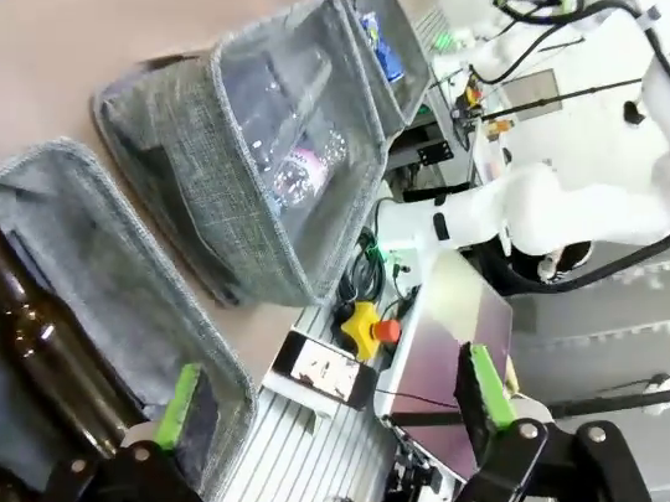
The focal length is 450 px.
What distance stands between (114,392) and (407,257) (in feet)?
2.455

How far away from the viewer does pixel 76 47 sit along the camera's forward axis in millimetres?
284

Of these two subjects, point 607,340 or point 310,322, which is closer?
point 310,322

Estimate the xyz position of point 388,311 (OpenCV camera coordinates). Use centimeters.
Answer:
(11.4, 12.7, 93.3)

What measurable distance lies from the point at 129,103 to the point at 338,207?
0.834ft

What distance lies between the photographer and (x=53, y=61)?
0.266 metres

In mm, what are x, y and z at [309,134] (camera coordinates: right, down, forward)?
(-28, -130, 490)

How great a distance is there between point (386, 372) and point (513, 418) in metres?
0.813

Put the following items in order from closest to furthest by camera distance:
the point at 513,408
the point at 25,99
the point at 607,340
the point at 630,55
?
1. the point at 513,408
2. the point at 25,99
3. the point at 630,55
4. the point at 607,340

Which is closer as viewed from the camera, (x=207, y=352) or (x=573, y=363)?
(x=207, y=352)

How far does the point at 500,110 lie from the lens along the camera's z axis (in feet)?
6.805

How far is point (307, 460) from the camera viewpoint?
2.114 feet

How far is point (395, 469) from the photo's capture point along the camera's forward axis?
83.3 cm

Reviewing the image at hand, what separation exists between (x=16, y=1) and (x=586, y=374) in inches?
122.25

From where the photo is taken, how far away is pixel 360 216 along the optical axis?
46.1cm

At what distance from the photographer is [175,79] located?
0.258m

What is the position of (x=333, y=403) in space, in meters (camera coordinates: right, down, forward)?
(-0.001, 0.213, 0.605)

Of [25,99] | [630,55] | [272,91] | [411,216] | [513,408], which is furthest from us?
[630,55]

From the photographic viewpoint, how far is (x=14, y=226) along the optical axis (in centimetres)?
22.5

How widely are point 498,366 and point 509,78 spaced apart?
1.497 metres

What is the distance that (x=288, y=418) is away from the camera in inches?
24.79

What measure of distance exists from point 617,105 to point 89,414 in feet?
10.396

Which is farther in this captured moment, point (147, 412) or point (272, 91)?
point (272, 91)
